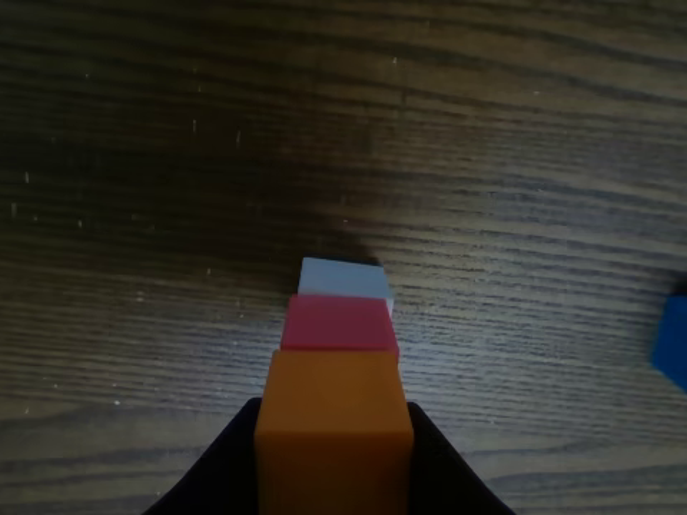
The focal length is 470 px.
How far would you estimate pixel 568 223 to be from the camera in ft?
0.487

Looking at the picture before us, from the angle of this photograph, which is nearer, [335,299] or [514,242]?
[335,299]

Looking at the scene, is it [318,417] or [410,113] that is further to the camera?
[410,113]

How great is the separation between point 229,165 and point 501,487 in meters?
0.155

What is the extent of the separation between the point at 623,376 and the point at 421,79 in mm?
125

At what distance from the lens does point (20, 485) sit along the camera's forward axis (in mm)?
171

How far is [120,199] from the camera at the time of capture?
0.141 metres

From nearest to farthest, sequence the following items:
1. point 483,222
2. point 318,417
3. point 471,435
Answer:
point 318,417, point 483,222, point 471,435

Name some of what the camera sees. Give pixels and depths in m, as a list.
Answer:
- small orange cube (327, 419): 0.080 m
- red cube (338, 322): 0.113 m
- white cube (345, 279): 0.138 m

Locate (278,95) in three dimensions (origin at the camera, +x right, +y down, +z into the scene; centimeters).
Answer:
(-1.9, -4.7, 13.4)

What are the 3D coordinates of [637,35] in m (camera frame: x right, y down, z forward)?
(0.083, -0.063, 0.133)

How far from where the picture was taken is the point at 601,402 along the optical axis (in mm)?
169

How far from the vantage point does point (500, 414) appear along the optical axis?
0.169 metres

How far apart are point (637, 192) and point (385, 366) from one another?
106 millimetres

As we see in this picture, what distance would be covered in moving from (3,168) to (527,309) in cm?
17.2

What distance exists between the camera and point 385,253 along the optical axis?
14.9cm

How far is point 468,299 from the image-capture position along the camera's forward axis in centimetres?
15.5

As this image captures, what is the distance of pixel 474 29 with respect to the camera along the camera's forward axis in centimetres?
13.1
